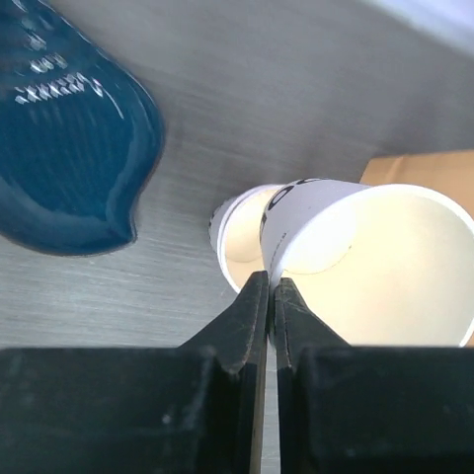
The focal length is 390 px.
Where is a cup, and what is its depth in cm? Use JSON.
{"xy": [387, 262], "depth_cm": 19.6}
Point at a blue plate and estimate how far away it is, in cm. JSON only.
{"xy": [62, 132], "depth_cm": 32.1}
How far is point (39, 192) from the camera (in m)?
0.321
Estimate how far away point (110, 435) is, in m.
0.030
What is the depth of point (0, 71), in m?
0.293
